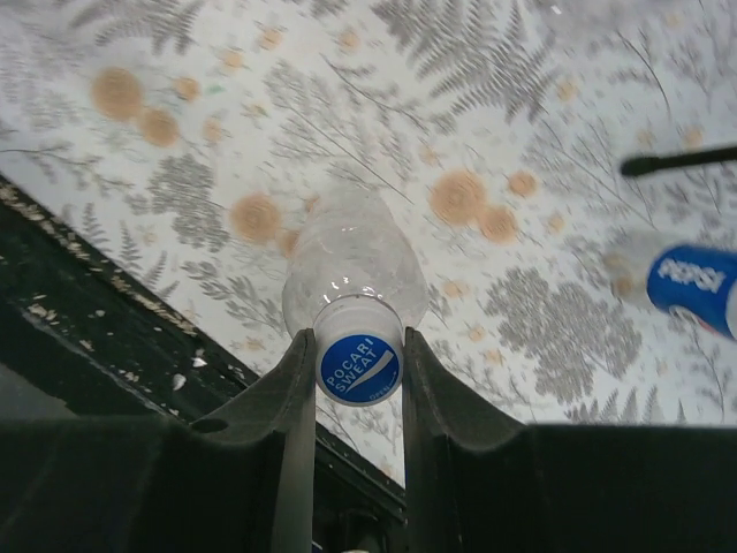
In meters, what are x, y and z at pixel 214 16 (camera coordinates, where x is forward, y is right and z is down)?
(0.349, -0.120, -0.207)

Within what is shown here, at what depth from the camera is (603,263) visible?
395mm

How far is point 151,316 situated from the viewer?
408 millimetres

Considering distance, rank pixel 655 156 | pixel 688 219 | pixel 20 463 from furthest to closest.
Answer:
pixel 688 219 > pixel 655 156 > pixel 20 463

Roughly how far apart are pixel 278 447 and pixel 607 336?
0.416 metres

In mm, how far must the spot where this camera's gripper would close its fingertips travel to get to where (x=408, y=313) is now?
35

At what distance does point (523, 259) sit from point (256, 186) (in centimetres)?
23.7

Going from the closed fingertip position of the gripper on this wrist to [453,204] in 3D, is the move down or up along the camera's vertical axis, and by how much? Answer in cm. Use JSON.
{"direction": "up", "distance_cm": 8.4}

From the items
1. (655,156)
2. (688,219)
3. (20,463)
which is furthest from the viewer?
(688,219)

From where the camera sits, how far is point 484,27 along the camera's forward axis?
0.354 metres

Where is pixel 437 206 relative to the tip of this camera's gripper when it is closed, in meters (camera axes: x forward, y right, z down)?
(0.233, 0.059, -0.082)

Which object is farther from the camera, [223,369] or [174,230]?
[223,369]

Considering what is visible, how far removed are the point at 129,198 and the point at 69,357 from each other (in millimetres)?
158

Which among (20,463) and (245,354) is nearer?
(20,463)

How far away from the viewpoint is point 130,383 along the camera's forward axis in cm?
41.5

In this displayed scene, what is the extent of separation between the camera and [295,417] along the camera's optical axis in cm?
8.1

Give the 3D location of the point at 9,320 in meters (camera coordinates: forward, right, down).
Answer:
(0.399, -0.321, 0.035)

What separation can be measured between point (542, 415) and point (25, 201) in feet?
1.661

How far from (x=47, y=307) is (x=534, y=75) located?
463mm

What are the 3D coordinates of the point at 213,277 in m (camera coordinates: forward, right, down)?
(0.393, -0.135, -0.004)

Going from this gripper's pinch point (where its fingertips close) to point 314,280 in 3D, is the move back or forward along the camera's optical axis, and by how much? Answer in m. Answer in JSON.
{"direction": "forward", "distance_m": 0.026}

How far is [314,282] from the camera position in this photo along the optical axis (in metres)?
0.175

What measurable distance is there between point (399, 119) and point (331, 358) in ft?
0.924

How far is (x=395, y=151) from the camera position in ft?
1.223

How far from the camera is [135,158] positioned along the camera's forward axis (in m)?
0.371

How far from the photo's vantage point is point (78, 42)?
1.154 ft
